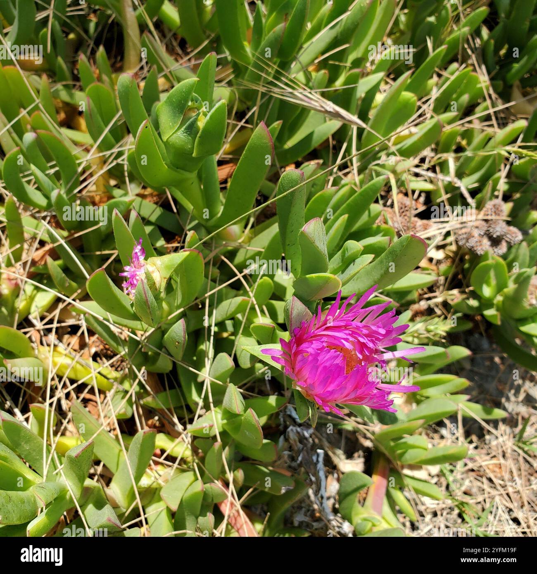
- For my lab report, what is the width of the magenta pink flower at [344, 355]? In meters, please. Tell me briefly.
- Maybe 0.075 m.
